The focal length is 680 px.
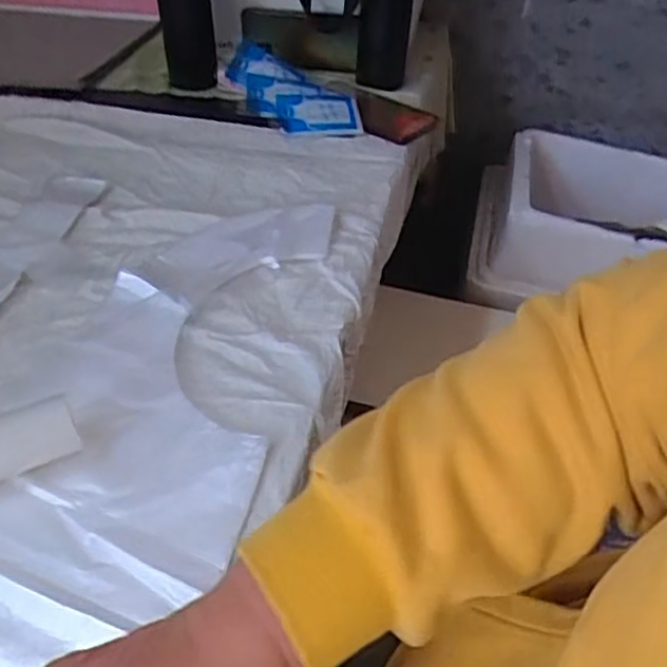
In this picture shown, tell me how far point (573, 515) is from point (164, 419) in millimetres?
278

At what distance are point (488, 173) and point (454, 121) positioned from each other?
0.11 meters

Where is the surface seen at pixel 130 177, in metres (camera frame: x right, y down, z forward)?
(-0.203, -0.155, 0.683)

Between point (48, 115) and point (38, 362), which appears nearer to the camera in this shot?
point (38, 362)

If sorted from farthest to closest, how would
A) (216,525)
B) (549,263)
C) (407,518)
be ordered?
1. (549,263)
2. (216,525)
3. (407,518)

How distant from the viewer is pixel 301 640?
11.14 inches

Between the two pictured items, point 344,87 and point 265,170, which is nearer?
point 265,170

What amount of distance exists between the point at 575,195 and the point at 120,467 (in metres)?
0.79

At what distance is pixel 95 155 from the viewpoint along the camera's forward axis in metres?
0.71

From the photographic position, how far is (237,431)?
45.7 cm

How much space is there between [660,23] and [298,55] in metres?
0.48

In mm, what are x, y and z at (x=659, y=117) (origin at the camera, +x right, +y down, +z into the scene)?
(487, -323, 1024)

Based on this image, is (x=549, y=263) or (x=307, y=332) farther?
(x=549, y=263)

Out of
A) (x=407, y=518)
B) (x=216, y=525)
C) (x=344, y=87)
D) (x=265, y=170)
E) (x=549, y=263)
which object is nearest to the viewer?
(x=407, y=518)

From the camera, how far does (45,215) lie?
0.63 meters

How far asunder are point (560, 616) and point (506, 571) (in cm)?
7.3

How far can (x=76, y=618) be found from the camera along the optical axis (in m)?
0.36

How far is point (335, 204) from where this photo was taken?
0.64m

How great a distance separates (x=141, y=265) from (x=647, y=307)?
1.403ft

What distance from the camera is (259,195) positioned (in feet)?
2.20

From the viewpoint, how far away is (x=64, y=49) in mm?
930

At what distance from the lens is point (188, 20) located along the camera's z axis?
0.83m

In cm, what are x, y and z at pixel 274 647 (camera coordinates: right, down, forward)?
(-2.4, 12.9, 28.0)
